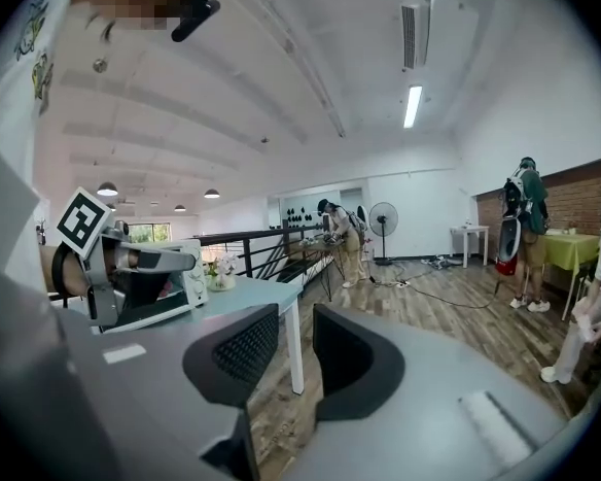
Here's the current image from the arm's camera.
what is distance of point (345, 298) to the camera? 2.04 metres.
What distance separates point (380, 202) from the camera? 3.55 metres.
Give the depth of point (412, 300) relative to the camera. 1.68 metres.
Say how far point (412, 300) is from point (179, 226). 6.79 metres.
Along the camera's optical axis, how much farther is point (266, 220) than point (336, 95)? 3.23 metres.
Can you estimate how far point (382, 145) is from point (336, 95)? 1.90 metres.
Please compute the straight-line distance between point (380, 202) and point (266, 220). 3.68 metres.
